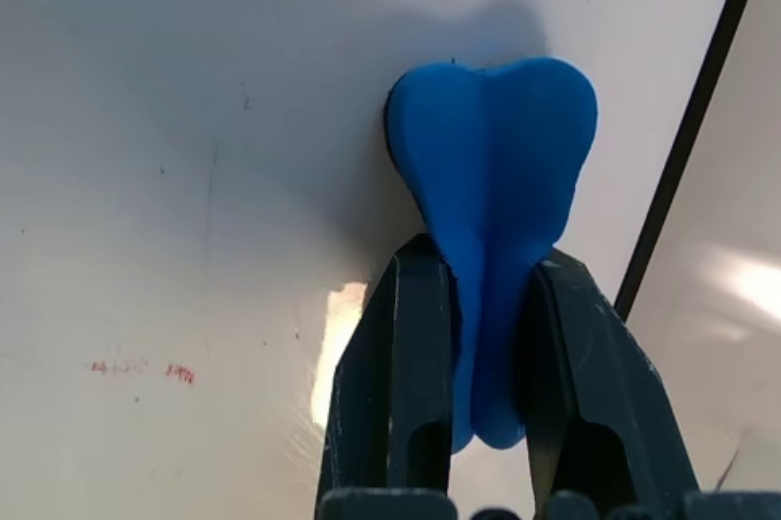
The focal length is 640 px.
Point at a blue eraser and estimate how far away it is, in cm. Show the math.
Position in the image: (493, 183)
Opposite edges: (488, 68), (510, 445)
Span in pixels = √((510 − 488)² + (445 − 68)²) = 378 px
Actual span ≈ 6.8 cm
Depth = focal length × actual span / span in pixels = 640 × 6.8 / 378 = 11.5 cm
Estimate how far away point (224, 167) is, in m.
0.112
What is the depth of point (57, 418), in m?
0.116
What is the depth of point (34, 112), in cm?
9.4
